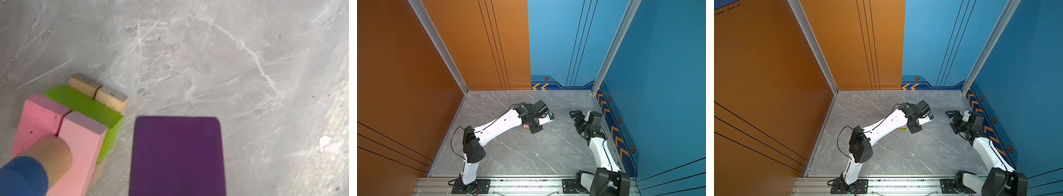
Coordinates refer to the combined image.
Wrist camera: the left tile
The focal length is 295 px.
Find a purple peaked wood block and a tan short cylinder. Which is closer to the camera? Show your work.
Purple peaked wood block: at (177, 185), depth ≈ 8.9 cm
Tan short cylinder: at (51, 158), depth ≈ 19.1 cm
Depths: 8.9 < 19.1
Closer to the camera: purple peaked wood block
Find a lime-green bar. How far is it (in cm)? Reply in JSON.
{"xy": [85, 108], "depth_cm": 23.3}
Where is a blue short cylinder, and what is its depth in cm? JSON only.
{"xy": [17, 187], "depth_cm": 16.9}
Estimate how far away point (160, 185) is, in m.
0.089
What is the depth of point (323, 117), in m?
0.237
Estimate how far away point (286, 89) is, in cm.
23.9
